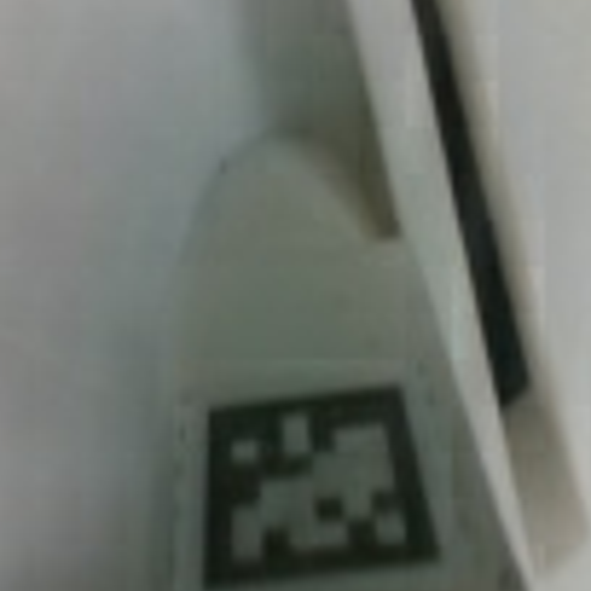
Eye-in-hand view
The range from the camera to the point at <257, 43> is 13 cm.
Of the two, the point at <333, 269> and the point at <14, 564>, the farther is the point at <14, 564>.
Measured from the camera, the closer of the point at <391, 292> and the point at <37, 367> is the point at <391, 292>.
